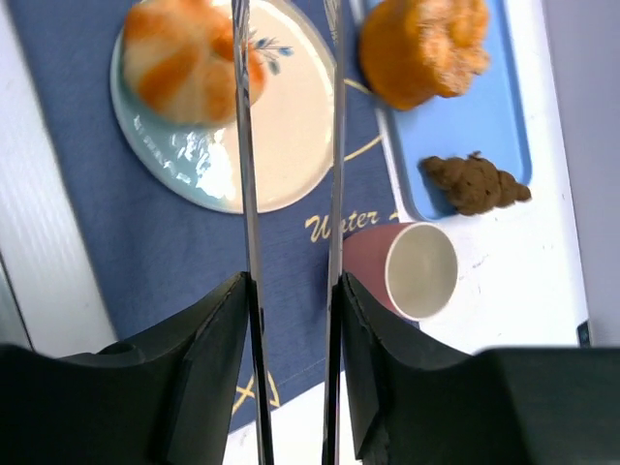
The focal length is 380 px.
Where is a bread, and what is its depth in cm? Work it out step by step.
Location: (177, 41)
Edge pixels: (123, 62), (232, 62)
Span in pixels = 232 - 123 = 109 px
Physical span ≈ 8.2 cm
Depth = focal length × physical span / span in pixels = 380 × 8.2 / 109 = 28.6 cm
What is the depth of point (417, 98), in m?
0.384
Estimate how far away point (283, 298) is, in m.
0.362
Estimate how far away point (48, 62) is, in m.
0.279
